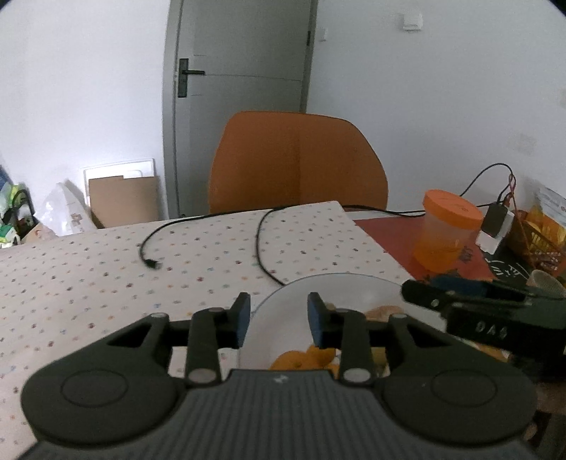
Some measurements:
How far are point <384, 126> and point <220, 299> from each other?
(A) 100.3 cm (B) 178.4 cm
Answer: (A) 100.3 cm
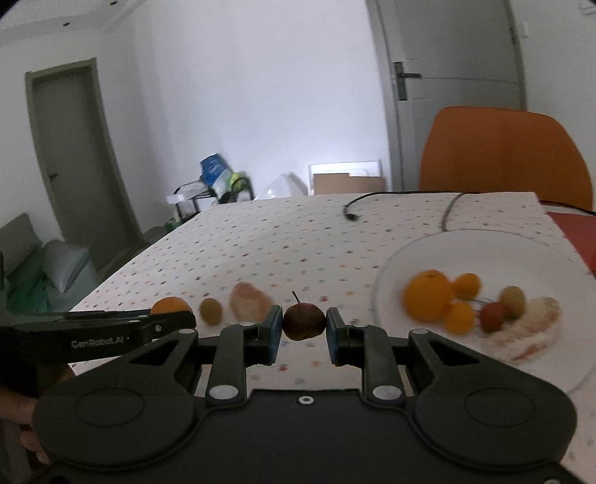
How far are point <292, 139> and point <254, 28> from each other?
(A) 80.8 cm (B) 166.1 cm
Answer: (A) 80.8 cm
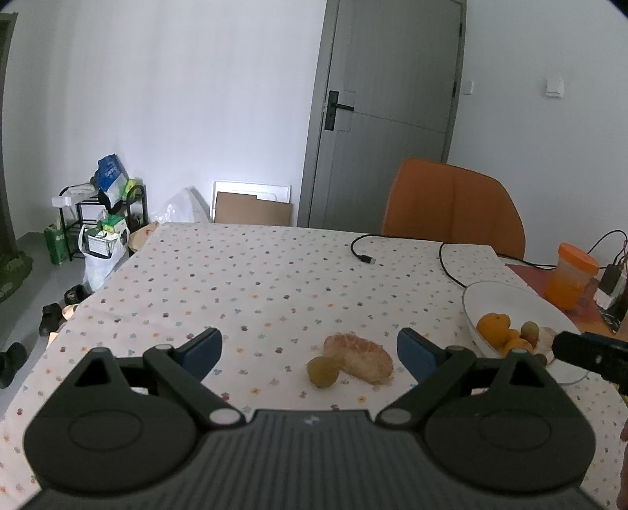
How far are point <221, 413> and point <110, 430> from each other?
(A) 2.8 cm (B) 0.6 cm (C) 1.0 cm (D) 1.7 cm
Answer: (A) 2.8 cm
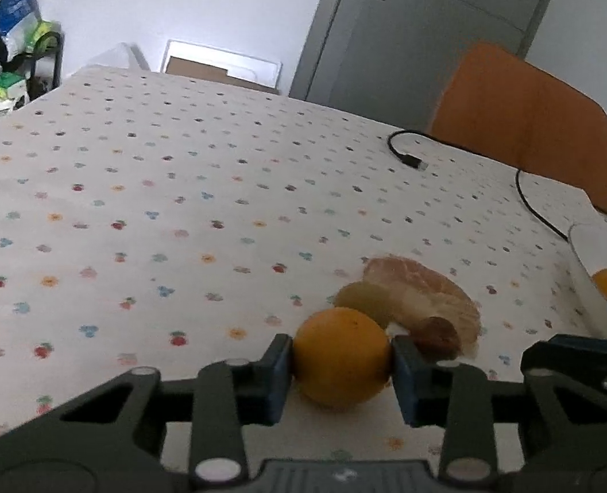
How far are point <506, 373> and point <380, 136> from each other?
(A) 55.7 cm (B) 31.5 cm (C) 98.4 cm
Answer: (B) 31.5 cm
